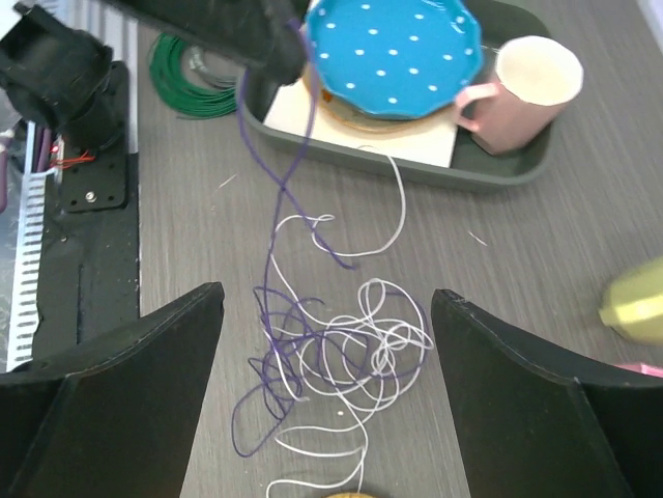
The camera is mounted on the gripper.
**Question:** To get the pink cup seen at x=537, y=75 more centred, should the arm rotate the camera a bit right? Return JSON.
**Answer:** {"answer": "yes"}

**Question:** If this photo were flipped top to bottom, which half would the pink cup appear in, left or right? Return JSON.
**Answer:** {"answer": "right"}

